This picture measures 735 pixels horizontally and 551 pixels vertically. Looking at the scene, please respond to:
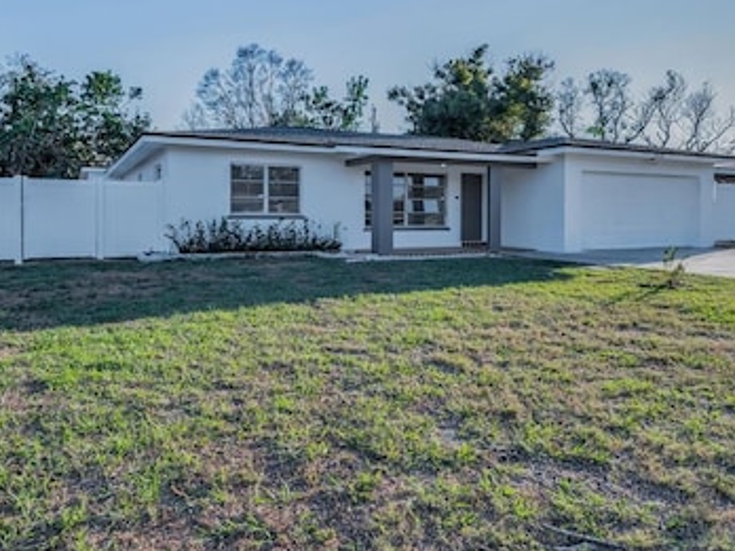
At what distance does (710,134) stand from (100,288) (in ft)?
154

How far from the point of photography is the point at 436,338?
19.9ft

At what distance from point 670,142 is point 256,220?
39.1m

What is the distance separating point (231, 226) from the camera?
14.1 metres

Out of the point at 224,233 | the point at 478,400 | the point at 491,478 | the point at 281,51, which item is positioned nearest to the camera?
the point at 491,478

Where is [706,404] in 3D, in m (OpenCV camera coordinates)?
(2.26, 0.85, 4.32)

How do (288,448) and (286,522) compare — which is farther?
(288,448)

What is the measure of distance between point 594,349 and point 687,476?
253cm

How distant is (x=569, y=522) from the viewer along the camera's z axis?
2838 millimetres

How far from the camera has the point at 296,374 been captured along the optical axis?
4.88 metres

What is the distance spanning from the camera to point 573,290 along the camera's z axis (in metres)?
9.19

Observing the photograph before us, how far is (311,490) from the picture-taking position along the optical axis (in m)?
3.09

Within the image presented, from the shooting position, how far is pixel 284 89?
36.6 metres

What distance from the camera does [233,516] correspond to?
284cm

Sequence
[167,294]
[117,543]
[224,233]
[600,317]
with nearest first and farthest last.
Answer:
[117,543] → [600,317] → [167,294] → [224,233]

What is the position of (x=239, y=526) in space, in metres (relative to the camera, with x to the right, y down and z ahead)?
(-0.55, 1.07, 2.76)

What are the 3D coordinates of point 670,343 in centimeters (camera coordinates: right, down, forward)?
(283, 62, 598)

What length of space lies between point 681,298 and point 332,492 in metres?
6.94

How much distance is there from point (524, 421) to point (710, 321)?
4.08m

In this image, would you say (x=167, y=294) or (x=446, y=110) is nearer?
(x=167, y=294)

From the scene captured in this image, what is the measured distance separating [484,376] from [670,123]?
1816 inches

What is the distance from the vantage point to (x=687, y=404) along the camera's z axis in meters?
4.31

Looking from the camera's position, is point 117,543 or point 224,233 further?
point 224,233
